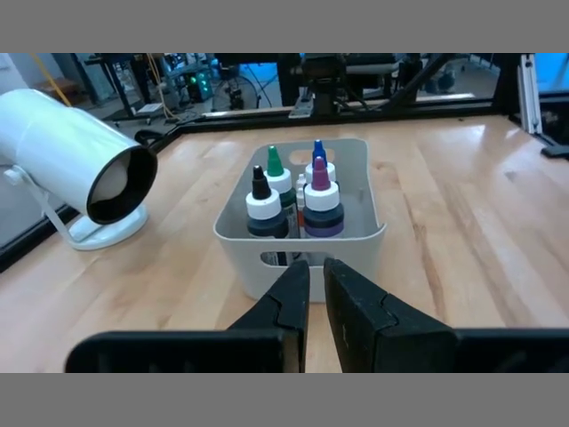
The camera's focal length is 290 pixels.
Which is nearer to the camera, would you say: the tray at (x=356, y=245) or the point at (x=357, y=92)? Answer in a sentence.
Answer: Comparing the tray at (x=356, y=245) with the point at (x=357, y=92), the nearer to the camera is the tray at (x=356, y=245).
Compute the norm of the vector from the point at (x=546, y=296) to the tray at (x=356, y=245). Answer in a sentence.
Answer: The point at (x=546, y=296) and the tray at (x=356, y=245) sit about 0.183 m from each other.
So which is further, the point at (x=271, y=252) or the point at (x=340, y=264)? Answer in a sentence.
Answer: Of the two, the point at (x=271, y=252) and the point at (x=340, y=264), the farther is the point at (x=271, y=252).
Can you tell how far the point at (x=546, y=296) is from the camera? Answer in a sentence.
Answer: From where the picture was taken, the point at (x=546, y=296) is about 0.246 m away.
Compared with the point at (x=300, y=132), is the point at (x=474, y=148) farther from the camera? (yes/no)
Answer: no
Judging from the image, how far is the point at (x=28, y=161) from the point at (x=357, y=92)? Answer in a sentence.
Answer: The real-world distance between the point at (x=28, y=161) and the point at (x=357, y=92) is approximately 0.836 m.
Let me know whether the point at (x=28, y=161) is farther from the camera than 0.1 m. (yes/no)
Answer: yes
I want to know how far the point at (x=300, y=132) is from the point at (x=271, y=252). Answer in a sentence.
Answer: In the real scene, the point at (x=300, y=132) and the point at (x=271, y=252) are separated by 0.475 m, point to point.
